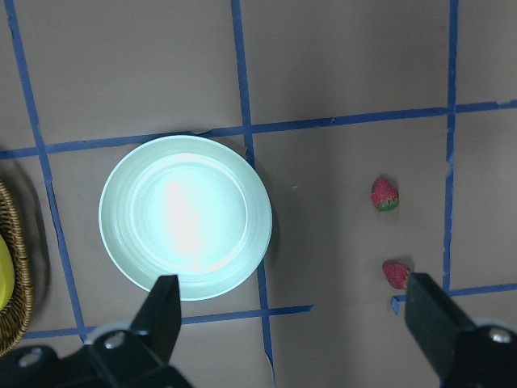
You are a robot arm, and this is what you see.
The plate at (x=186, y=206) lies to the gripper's left.
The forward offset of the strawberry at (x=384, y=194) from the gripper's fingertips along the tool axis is 29 centimeters.
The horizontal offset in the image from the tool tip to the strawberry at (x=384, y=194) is 12 centimeters right.
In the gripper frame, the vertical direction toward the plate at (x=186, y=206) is down.
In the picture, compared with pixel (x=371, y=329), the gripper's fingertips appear higher.
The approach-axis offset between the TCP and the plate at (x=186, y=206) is 29 centimeters.
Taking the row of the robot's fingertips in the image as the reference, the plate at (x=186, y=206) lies above it.
